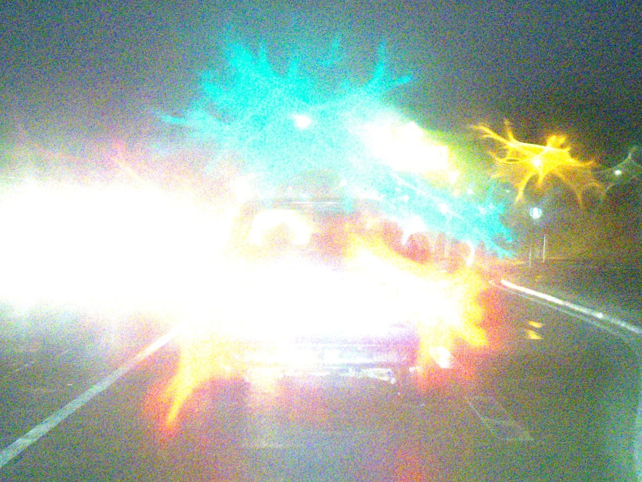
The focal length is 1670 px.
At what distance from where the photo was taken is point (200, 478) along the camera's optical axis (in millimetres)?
9997

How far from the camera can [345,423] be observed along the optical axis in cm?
1257

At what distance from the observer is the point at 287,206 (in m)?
12.7

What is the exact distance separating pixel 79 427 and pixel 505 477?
12.0 feet

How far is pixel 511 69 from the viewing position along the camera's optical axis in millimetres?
62337

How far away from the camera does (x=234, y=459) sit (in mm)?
10647

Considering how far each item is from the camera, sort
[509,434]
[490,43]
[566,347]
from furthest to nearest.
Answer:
[490,43], [566,347], [509,434]

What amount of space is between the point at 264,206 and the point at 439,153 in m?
50.5

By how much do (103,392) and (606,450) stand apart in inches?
212

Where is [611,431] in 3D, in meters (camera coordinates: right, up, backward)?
(2.15, -1.40, -12.38)

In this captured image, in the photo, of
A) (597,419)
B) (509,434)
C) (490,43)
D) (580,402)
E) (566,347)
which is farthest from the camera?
(490,43)

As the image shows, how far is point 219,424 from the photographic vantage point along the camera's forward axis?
12.4 metres

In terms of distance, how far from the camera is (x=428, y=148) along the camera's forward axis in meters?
62.8

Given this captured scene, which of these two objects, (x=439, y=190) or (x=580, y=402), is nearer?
(x=580, y=402)

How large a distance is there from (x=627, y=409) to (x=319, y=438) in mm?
3011

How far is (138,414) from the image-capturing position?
42.8 feet

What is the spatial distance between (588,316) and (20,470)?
19743 millimetres

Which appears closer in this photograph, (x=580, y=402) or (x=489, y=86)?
(x=580, y=402)

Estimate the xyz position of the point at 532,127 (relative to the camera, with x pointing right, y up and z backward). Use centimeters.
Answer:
(791, 421, -6243)

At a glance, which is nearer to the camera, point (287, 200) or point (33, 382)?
point (287, 200)

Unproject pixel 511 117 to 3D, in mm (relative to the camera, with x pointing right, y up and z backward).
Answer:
(7135, 4595, -62410)

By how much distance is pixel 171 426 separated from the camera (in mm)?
12502

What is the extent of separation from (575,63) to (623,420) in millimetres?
49842
